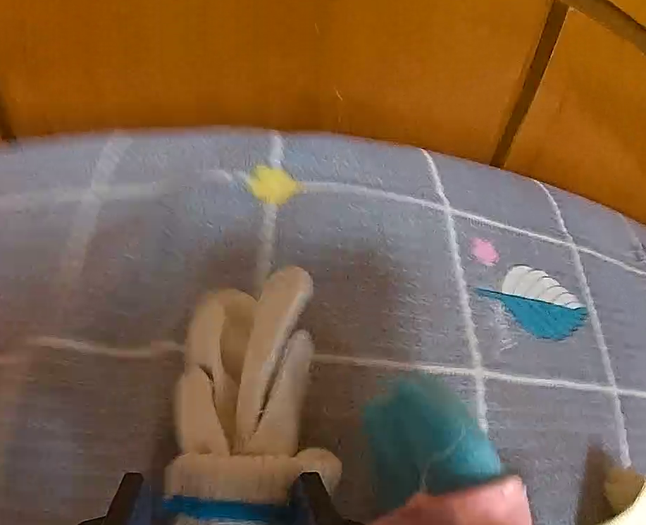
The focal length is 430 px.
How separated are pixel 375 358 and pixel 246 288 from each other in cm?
6.5

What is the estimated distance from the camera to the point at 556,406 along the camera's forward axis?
0.19 metres

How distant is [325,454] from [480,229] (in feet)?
0.60

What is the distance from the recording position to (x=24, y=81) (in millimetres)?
235

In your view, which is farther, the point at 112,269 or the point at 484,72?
the point at 484,72

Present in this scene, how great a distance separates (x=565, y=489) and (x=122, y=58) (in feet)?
1.14

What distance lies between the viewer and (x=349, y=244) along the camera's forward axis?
223 mm

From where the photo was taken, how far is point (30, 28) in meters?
0.21

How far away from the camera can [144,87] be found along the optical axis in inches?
10.34

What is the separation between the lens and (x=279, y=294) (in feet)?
0.50

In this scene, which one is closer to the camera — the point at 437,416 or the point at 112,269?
the point at 437,416

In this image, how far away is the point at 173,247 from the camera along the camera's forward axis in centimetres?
19.9

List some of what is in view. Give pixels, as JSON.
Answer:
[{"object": "teal-pink sock", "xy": [444, 483]}]

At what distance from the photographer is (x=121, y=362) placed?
0.514ft

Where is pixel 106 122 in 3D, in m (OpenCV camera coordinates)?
(-0.146, -0.109, 0.275)

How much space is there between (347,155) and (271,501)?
0.697ft

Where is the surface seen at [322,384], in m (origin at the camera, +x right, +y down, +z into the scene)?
(0.000, 0.049, 0.171)

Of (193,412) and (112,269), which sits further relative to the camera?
(112,269)
